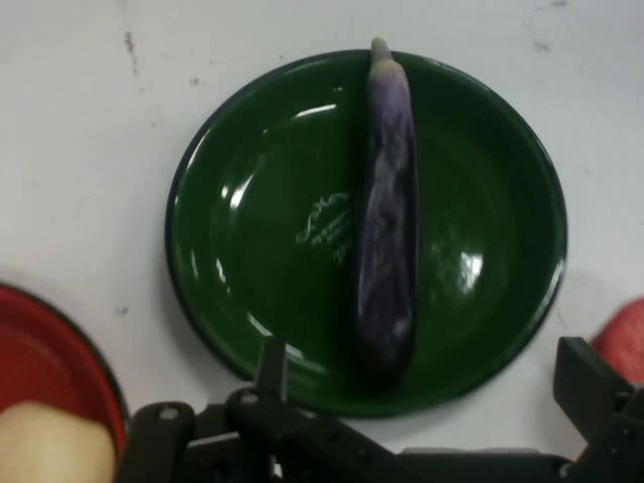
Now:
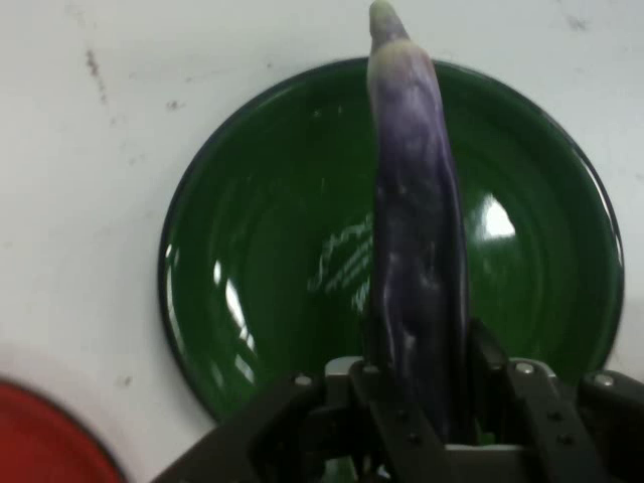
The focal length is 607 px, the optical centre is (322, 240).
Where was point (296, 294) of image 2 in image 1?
[285, 244]
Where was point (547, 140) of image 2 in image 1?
[512, 130]
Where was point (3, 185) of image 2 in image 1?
[37, 134]
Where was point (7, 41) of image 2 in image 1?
[56, 18]
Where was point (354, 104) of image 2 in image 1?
[351, 90]
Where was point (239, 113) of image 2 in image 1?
[252, 85]
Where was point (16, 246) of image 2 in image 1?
[42, 185]
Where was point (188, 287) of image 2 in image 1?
[192, 225]
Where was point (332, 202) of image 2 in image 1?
[324, 171]
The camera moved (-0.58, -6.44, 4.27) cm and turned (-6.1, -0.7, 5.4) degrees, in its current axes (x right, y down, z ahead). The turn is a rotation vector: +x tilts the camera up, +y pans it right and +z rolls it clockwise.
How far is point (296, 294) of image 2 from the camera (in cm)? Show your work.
Match in image 1: (285, 244)
Lens distortion: small
Without the rotation = (285, 244) rotated by (6.1, 0.7, -5.4) degrees = (290, 182)
Shift in y = 182 - 294 = -112 px
Pixels from centre = 182 - 240 = -58 px
Depth = (focal length × move down - pixels from centre × move ahead) / shift = (607 × (-6.44) - (-58) × 4.27) / (-112) = (-3909.08 - (-247.66)) / (-112) = -3661.42 / (-112) = 32.7 cm
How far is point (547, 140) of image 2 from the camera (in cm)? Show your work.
Match in image 1: (512, 130)
Lens distortion: small
Without the rotation = (512, 130) rotated by (6.1, 0.7, -5.4) degrees = (511, 43)
Shift in y = 43 - 140 = -97 px
Pixels from centre = 43 - 240 = -197 px
Depth = (focal length × move down - pixels from centre × move ahead) / shift = (607 × (-6.44) - (-197) × 4.27) / (-97) = (-3909.08 - (-841.19)) / (-97) = -3067.89 / (-97) = 31.6 cm
